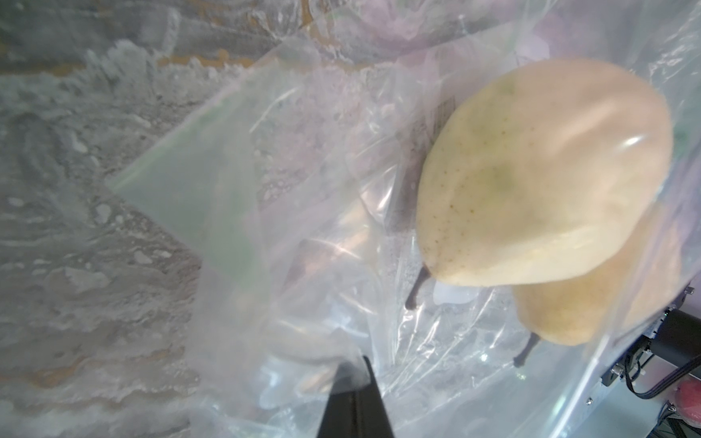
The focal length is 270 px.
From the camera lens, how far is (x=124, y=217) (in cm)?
8.6

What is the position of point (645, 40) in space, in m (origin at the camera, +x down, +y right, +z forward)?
(-0.114, 0.201, 0.178)

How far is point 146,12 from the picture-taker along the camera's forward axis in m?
0.075

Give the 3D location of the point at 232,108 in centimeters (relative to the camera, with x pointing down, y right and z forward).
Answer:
(-3.4, -3.9, 9.0)

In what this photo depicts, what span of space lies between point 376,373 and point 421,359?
0.033 metres

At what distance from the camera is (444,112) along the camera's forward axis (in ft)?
0.409

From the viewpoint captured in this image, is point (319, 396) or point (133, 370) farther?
point (319, 396)

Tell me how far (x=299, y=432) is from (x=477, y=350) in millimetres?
134

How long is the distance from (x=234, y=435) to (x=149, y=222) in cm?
10.2

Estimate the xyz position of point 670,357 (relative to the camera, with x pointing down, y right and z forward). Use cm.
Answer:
(16.4, 40.5, 33.4)

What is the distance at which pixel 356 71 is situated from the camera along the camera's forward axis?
0.102m

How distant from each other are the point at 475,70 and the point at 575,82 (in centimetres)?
5.2

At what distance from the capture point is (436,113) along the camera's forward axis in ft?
0.403

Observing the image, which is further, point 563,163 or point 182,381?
point 182,381

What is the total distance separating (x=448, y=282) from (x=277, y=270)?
0.072m

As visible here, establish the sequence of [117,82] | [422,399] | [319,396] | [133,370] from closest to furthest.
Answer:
[117,82], [133,370], [319,396], [422,399]

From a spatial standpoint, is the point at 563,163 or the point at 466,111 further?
the point at 466,111

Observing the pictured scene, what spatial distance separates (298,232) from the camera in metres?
0.111

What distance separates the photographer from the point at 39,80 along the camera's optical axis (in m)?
0.070

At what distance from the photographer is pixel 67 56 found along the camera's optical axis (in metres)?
0.071

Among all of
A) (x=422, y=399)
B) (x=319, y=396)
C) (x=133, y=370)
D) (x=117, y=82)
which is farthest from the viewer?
(x=422, y=399)

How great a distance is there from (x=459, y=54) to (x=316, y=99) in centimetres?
7.0

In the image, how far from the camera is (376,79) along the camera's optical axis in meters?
0.106
